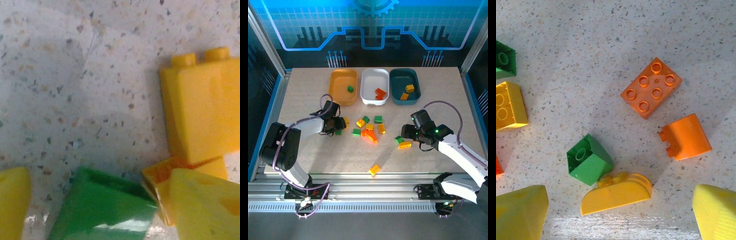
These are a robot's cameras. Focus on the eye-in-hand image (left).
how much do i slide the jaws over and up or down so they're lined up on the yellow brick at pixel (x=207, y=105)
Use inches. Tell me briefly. Just 1.6 inches to the right and 1.0 inches up.
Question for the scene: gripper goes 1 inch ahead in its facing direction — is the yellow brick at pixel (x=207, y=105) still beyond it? Nope
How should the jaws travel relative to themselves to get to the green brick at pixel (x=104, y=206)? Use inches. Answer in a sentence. Shift 0.1 inches to the right, 0.1 inches down and 0.4 inches back.
